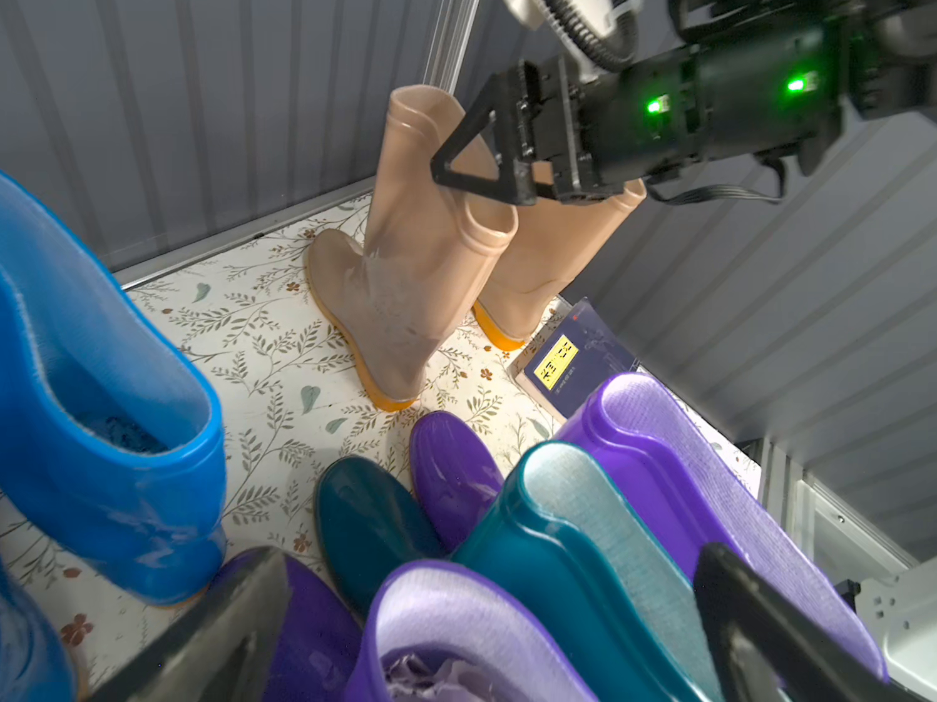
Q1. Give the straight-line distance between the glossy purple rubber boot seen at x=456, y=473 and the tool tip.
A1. 0.312 metres

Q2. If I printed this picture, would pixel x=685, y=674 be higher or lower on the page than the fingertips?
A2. Lower

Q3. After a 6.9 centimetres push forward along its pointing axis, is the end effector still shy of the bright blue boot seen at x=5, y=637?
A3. No

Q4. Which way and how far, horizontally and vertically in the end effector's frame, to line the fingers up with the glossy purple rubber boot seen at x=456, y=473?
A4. Left: 0.029 metres and down: 0.207 metres

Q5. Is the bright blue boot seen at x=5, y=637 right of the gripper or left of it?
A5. Left

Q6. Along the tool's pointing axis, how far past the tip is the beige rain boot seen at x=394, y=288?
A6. 0.280 metres

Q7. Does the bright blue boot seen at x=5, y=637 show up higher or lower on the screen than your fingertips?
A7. Lower

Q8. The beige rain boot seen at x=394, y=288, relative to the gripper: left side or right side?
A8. Left

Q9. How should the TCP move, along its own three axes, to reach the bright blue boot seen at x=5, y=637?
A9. Left: 0.216 metres, down: 0.114 metres and forward: 0.047 metres

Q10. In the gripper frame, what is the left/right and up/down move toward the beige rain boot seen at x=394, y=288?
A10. Left: 0.081 metres and down: 0.052 metres

